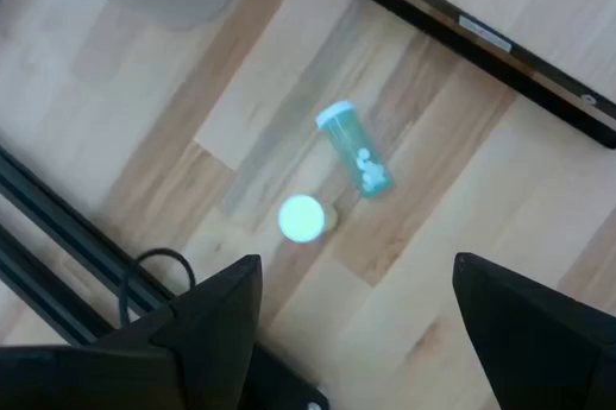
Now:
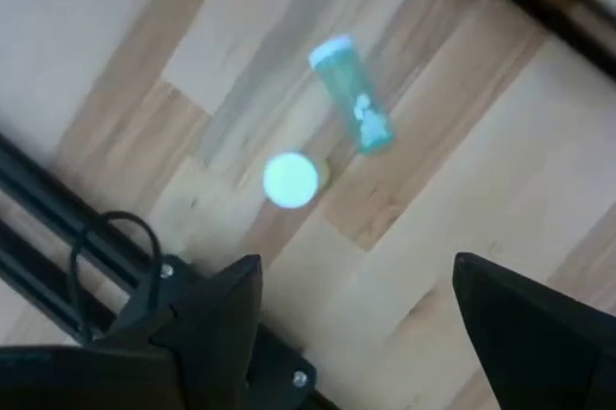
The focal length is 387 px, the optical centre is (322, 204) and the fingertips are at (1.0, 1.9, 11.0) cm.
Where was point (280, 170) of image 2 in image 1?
[293, 209]
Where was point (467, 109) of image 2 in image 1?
[455, 157]
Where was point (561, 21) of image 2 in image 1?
[526, 83]
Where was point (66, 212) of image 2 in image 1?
[105, 258]
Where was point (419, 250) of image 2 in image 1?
[421, 283]
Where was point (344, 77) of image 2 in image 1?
[346, 135]
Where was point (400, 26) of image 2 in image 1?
[393, 90]
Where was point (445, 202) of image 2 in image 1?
[441, 239]
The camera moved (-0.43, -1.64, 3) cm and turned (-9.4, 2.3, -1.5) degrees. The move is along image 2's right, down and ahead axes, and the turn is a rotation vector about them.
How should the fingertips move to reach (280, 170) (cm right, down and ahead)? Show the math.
Match in image 1: (293, 209)
Lens distortion: small
Without the rotation = (293, 209) rotated by (9.4, -2.3, 1.5) degrees = (278, 144)
Disparity in y = 144 - 170 = -26 px
Pixels from centre = 144 - 204 = -60 px
Depth = (focal length * move down - pixels from centre * move ahead) / disparity = (387 * (-1.64) - (-60) * 3) / (-26) = (-634.68 - (-180)) / (-26) = -454.68 / (-26) = 17.5 cm
Right of the camera = (x - centre x) * depth / focal length = (280 - 322) * 17.5 / 387 = -1.9 cm
Down from the camera = (y - centre y) * depth / focal length = (170 - 204) * 17.5 / 387 = -1.5 cm
Offset = (right, down, depth) - fingertips = (-1.9, -1.5, 17.5) - (1.0, 1.9, 11.0) = (-2.9, -3.4, 6.5) cm
Would closing now pinch that exact spot? no
